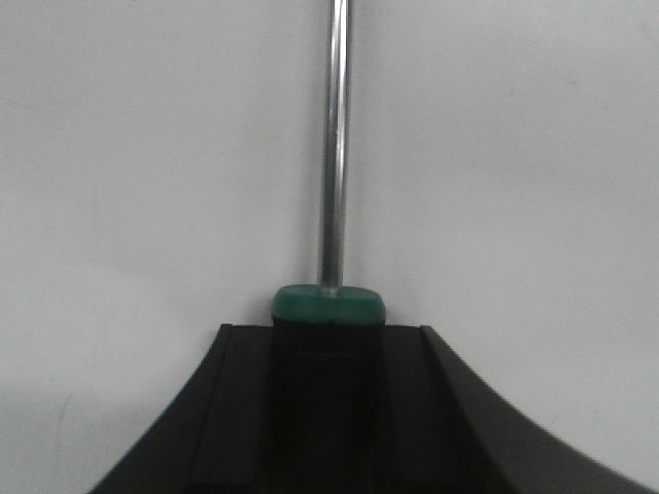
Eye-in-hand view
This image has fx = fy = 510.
Query: The spot at <123, 18> is how far from the camera, in centimeters? Digits only.
Result: 12.0
Query: If I'm looking through this camera, how far away is the spot at <161, 117>, in centimeters? Digits only.
Result: 12.3
Query: Camera-to-spot at <48, 289> range, in centimeters? Digits only.
Result: 12.7
